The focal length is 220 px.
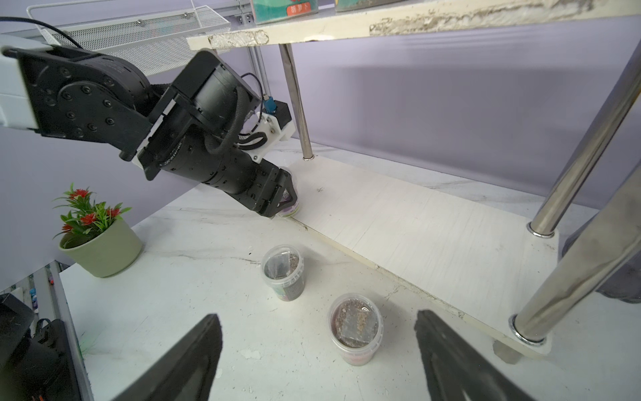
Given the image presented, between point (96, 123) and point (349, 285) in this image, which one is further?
point (349, 285)

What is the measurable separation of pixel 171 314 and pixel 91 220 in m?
0.241

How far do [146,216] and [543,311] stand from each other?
2.743 feet

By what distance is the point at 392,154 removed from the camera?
671 millimetres

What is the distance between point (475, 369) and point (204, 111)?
24.6 cm

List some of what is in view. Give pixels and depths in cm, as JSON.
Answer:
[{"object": "potted plant", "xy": [100, 243], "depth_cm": 43.7}, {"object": "marble table", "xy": [194, 278], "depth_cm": 44.3}]

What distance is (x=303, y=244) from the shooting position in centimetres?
46.5

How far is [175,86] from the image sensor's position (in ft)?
0.666

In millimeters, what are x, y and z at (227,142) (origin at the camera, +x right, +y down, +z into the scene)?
(-93, -51, 233)

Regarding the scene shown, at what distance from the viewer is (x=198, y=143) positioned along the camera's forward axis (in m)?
0.231

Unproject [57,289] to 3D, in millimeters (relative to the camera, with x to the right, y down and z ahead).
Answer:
(-549, 187, 476)

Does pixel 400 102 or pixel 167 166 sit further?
pixel 400 102

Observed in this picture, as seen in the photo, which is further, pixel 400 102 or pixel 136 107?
pixel 400 102

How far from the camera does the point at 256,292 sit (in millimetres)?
399

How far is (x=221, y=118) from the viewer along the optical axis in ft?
0.719

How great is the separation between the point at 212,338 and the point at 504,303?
0.325 meters

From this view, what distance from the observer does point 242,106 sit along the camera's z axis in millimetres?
219

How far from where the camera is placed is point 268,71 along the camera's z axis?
2.643 feet
